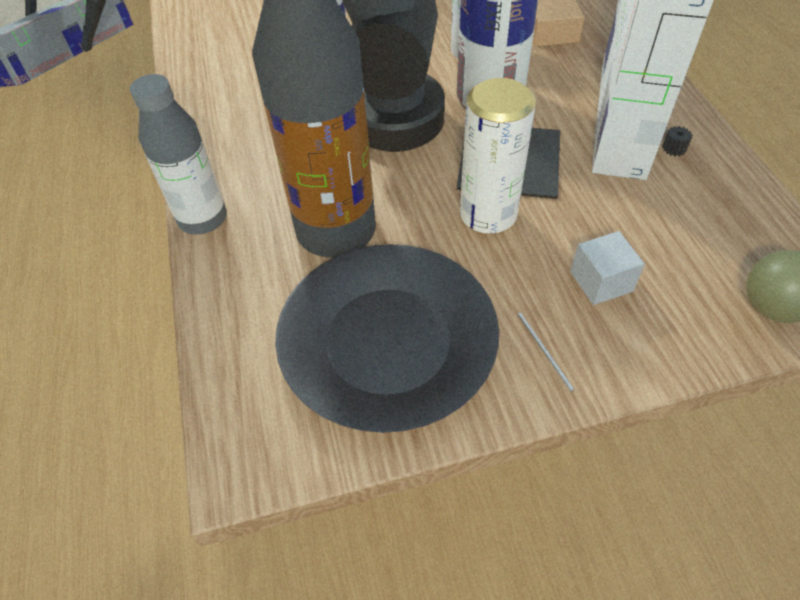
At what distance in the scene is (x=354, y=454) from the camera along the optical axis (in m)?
0.473

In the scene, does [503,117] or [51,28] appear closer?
[503,117]

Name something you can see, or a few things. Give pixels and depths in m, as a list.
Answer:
- bottle [177,157]: 0.533 m
- gear [677,141]: 0.634 m

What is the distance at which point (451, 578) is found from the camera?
113.3cm

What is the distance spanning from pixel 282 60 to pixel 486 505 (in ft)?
3.205

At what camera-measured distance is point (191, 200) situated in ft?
1.874

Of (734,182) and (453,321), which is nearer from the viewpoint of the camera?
(453,321)

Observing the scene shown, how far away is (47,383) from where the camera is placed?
4.563 ft

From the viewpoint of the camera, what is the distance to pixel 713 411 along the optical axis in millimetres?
1303

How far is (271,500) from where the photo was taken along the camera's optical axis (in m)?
0.455

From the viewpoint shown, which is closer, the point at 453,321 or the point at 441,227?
the point at 453,321

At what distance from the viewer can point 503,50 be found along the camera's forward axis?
62.6cm

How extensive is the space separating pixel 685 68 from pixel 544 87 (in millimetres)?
209

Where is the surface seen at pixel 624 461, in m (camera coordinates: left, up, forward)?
(-0.433, -0.311, 1.247)

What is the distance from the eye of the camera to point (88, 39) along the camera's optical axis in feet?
2.124

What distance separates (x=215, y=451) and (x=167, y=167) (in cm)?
23.7

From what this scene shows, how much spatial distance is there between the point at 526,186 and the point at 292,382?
298mm

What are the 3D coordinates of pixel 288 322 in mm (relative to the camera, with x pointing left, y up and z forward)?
(90, -18, 523)
